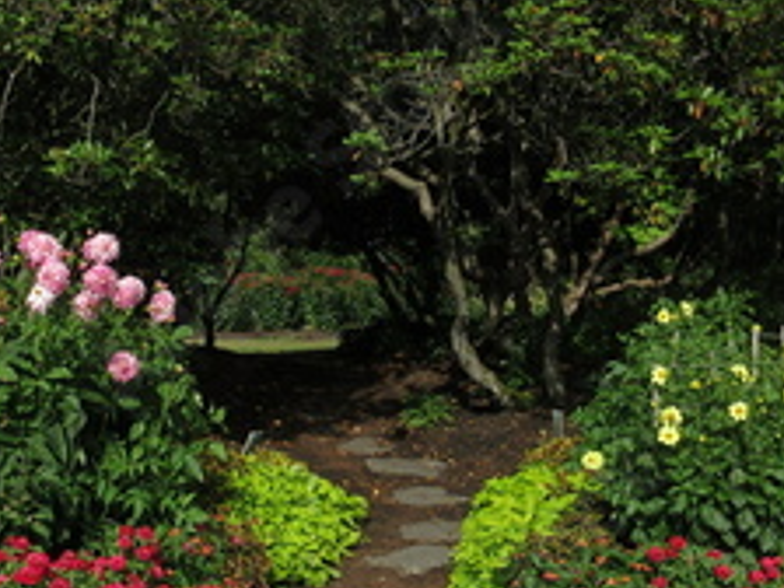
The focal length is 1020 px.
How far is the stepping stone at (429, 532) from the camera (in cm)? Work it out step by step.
Endpoints: (399, 529), (459, 532)
Actual size ≈ 36.8 cm
Size in the image = sqrt((459 - 399)^2 + (532 - 529)^2) = 60 px
Distance = focal length * actual size / size in the image = 1020 * 36.8 / 60 = 625.6 cm
